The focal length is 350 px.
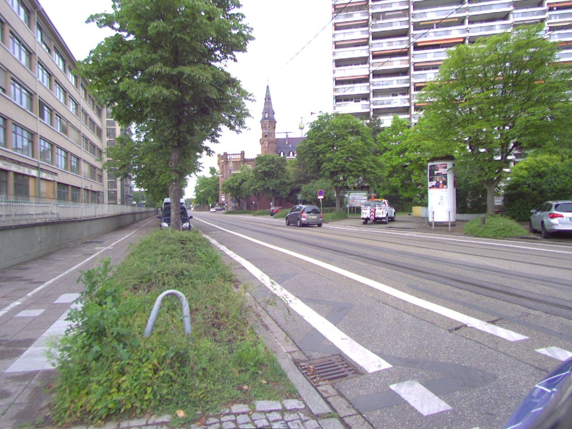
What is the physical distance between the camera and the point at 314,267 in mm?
8427

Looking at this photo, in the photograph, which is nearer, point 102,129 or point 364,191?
point 364,191

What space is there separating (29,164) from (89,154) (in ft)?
85.9

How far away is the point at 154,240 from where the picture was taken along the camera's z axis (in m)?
7.99

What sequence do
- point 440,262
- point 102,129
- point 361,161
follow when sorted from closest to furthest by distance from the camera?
point 440,262 < point 361,161 < point 102,129

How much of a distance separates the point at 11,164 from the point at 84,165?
2682 centimetres

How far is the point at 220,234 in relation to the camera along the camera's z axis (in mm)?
19694

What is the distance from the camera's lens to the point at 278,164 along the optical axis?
201 ft

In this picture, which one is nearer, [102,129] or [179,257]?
[179,257]

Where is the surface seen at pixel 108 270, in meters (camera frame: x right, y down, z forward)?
(-4.00, 1.22, 7.76)

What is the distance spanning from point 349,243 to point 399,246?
1887mm

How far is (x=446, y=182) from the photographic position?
72.4 ft

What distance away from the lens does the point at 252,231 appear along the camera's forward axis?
68.4 feet

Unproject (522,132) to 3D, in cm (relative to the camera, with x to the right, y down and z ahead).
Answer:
(1182, -396, 1868)

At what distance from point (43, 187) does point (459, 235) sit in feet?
127

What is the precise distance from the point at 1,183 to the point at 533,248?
3502 centimetres

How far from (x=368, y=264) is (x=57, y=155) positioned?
1897 inches

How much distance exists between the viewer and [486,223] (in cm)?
1716

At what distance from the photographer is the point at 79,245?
13.0 metres

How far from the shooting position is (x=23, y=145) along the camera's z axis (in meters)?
33.0

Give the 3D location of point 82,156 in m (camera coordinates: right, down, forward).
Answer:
(-30.66, -8.39, 51.33)

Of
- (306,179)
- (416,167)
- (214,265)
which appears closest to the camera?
(214,265)
